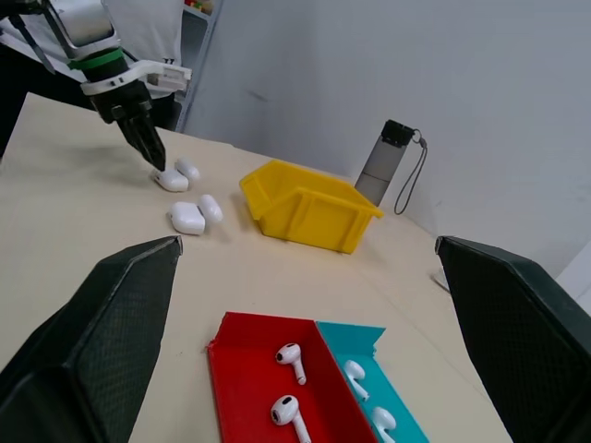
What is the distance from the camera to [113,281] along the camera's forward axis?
0.066 metres

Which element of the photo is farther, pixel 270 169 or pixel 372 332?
pixel 270 169

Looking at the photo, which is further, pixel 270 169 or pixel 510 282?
pixel 270 169

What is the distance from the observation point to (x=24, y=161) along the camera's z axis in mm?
412

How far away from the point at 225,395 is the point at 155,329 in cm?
18.2

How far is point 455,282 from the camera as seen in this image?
0.091 metres

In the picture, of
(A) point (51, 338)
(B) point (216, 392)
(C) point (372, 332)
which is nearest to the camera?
(A) point (51, 338)

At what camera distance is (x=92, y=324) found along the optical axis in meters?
0.058

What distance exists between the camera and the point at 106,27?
37.9cm

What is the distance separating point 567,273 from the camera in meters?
0.652

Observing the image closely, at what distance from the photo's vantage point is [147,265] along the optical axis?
7.8 centimetres

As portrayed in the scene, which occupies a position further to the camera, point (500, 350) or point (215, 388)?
point (215, 388)

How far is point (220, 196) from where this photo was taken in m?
0.561

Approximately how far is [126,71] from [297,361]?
0.357m

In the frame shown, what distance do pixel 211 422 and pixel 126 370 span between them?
0.587 ft

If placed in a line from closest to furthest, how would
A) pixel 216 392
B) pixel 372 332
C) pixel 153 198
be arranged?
pixel 216 392, pixel 372 332, pixel 153 198

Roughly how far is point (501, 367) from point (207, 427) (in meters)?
0.194

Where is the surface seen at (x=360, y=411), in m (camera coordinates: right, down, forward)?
(0.045, 0.124, 0.231)

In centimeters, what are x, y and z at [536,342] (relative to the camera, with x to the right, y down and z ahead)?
(4.3, 2.2, 6.3)

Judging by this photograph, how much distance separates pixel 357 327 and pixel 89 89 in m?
0.375

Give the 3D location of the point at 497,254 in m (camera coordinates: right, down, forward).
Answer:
(0.044, 0.008, 0.078)

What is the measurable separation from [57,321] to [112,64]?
0.418 m

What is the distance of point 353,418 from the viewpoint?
0.764 feet
